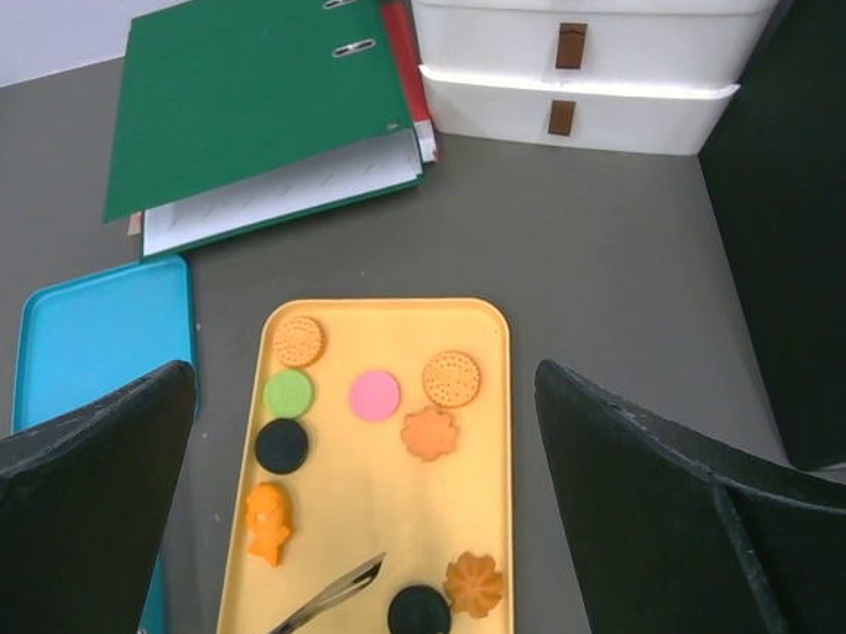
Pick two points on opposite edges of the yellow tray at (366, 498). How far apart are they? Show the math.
Real size ≈ 22.1 cm
Opposite edges: (242, 470), (510, 470)
Size in pixels = 510 - 242 = 268 px
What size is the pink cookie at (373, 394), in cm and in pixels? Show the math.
Real size ≈ 4.2 cm
Opposite edges: (373, 371), (373, 420)
Size in pixels = 420 - 371 = 49 px
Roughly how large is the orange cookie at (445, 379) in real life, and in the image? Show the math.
Real size ≈ 4.6 cm
Opposite edges: (423, 379), (479, 379)
Size in pixels = 479 - 423 = 56 px
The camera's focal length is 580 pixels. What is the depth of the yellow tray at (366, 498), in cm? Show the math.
Depth = focal length · real size / size in pixels = 580 · 22.1 / 268 = 47.8 cm
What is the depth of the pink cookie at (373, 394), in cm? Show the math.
Depth = focal length · real size / size in pixels = 580 · 4.2 / 49 = 49.7 cm
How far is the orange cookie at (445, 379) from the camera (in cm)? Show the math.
Depth = focal length · real size / size in pixels = 580 · 4.6 / 56 = 47.6 cm
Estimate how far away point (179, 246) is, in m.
0.55
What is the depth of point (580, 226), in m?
0.52
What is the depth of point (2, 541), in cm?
7.1
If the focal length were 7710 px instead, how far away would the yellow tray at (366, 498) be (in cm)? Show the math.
Depth = focal length · real size / size in pixels = 7710 · 22.1 / 268 = 635.8 cm
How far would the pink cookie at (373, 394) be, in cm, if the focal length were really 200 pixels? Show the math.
Depth = focal length · real size / size in pixels = 200 · 4.2 / 49 = 17.1 cm
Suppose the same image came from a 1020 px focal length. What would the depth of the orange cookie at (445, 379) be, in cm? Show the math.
Depth = focal length · real size / size in pixels = 1020 · 4.6 / 56 = 83.8 cm
